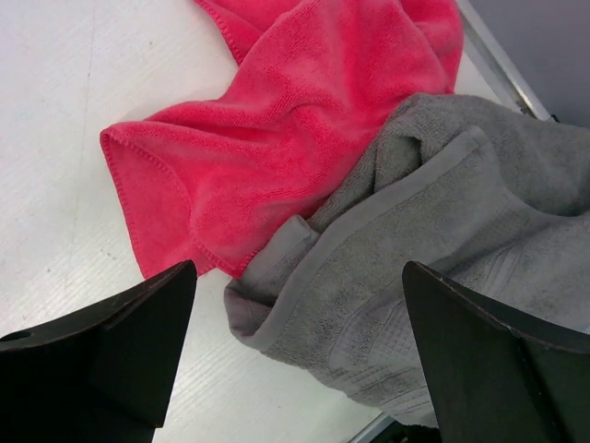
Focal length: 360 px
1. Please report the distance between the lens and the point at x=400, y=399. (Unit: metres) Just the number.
0.230
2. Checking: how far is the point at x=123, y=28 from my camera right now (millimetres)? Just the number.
253
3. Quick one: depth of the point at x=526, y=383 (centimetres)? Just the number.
6.9
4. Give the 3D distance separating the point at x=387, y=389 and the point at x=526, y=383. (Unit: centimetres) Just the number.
17.8
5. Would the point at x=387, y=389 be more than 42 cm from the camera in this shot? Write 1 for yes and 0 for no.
0
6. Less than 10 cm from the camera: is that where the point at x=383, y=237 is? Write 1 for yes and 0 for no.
0
